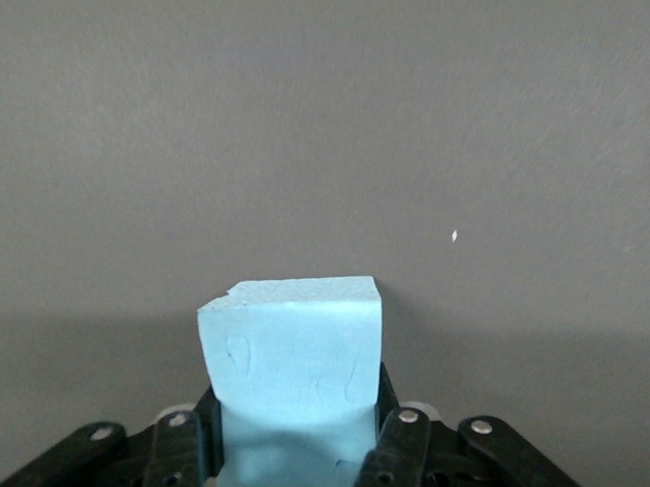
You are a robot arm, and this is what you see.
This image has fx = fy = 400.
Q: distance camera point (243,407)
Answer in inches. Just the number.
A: 5.1
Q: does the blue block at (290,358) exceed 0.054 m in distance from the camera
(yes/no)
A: Yes.
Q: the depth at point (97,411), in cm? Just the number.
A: 19.1
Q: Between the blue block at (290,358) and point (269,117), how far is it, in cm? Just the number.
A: 10.6
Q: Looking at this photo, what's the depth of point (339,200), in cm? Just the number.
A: 17.8
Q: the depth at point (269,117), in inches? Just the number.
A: 7.1
